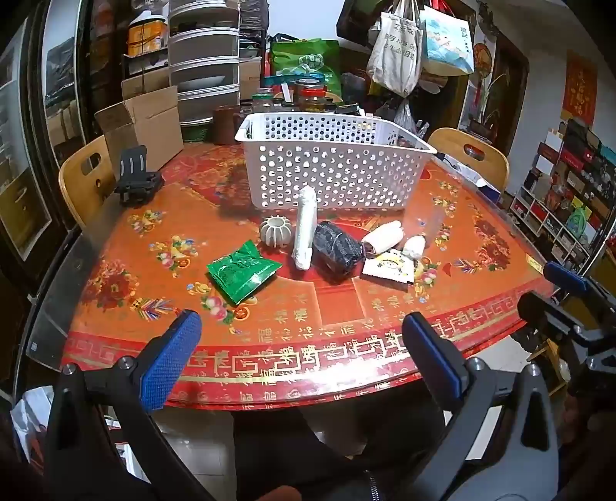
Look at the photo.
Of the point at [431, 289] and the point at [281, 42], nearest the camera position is the point at [431, 289].
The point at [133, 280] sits 9.9 inches from the camera.
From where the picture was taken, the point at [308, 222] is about 10.8 inches away.
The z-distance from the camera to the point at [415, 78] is 30.8 inches.
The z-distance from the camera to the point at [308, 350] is 8.3 inches.
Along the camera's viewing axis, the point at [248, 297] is 10.0 inches out.
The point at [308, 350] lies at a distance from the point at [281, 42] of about 55.2 inches.
